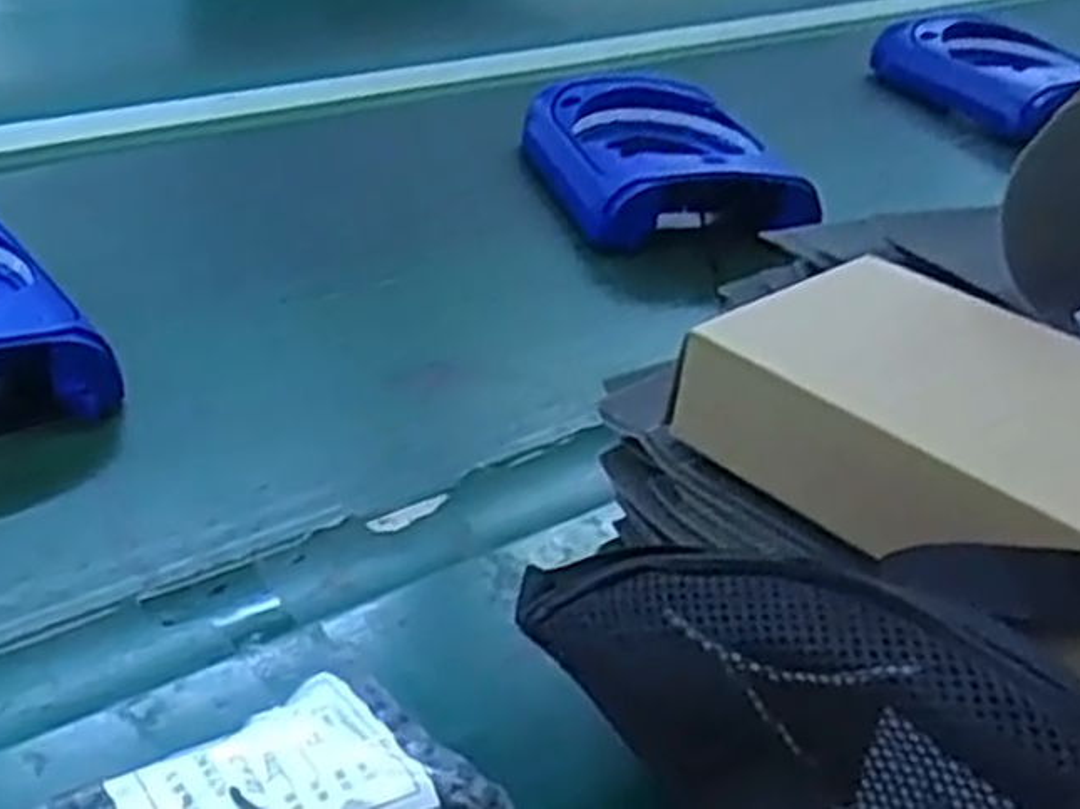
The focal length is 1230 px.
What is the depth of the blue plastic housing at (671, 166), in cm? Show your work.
Endpoints: (567, 217), (812, 182)
True size ≈ 18.6 cm
Size in pixels = sqrt((812 - 567)^2 + (217 - 182)^2) = 247 px
Depth = focal length * true size / size in pixels = 1230 * 18.6 / 247 = 92.6 cm
